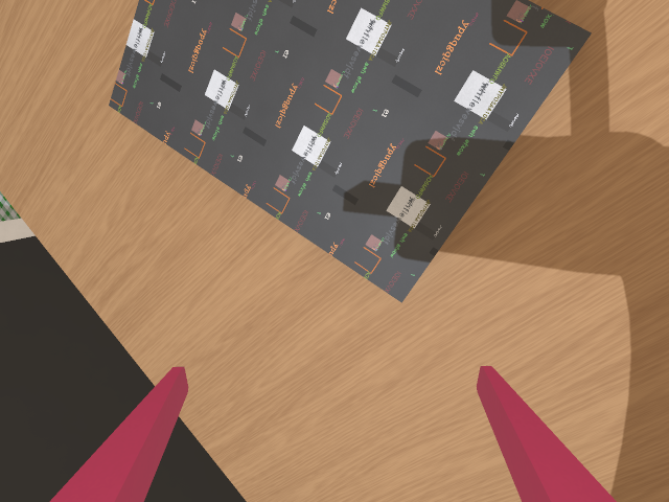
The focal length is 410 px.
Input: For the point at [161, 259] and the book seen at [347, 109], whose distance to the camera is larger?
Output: point at [161, 259]
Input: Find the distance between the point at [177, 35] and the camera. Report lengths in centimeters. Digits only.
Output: 24.0
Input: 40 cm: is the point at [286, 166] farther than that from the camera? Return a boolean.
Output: false
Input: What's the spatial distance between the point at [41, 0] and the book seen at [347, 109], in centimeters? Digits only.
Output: 24.0
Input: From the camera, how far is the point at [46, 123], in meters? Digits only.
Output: 0.307
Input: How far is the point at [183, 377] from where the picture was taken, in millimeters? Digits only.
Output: 113
